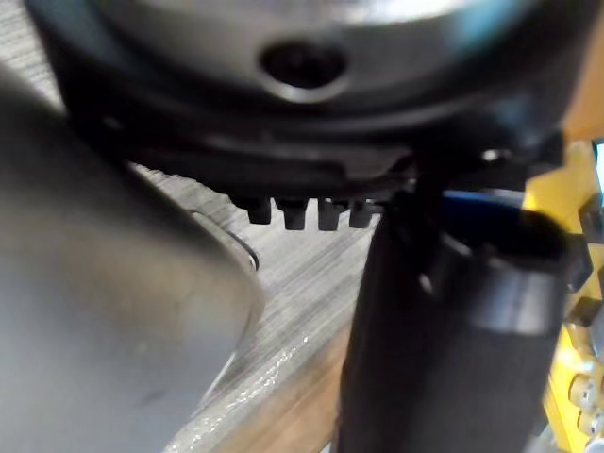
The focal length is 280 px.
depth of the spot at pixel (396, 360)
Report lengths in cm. 6.0 centimetres
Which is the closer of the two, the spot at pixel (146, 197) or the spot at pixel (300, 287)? the spot at pixel (146, 197)
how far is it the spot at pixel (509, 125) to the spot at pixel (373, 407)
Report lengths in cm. 6.3 centimetres
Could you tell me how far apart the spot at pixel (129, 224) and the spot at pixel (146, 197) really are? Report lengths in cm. 0.9 centimetres
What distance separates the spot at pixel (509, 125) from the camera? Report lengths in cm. 4.7 centimetres
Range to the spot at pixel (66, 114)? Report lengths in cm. 5.2 centimetres
